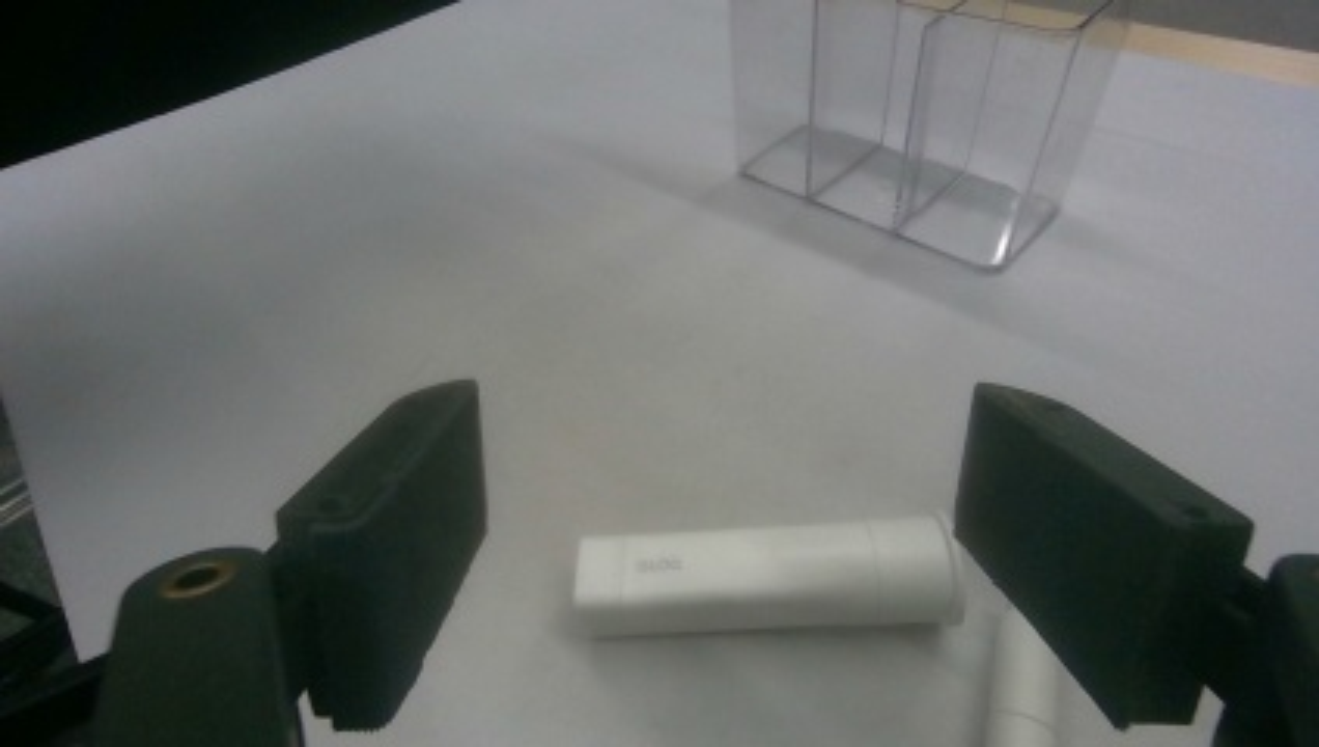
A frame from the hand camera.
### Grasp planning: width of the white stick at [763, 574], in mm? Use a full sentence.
The estimated width of the white stick at [763, 574] is 23 mm.

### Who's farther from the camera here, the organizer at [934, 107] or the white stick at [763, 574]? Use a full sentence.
Of the pair the organizer at [934, 107] and the white stick at [763, 574], the one farther out is the organizer.

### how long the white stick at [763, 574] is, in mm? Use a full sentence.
End to end, the white stick at [763, 574] spans about 87 mm.

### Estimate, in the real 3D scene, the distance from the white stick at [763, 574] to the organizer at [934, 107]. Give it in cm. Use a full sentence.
Measured point to point, the white stick at [763, 574] and the organizer at [934, 107] are 16.5 cm apart.

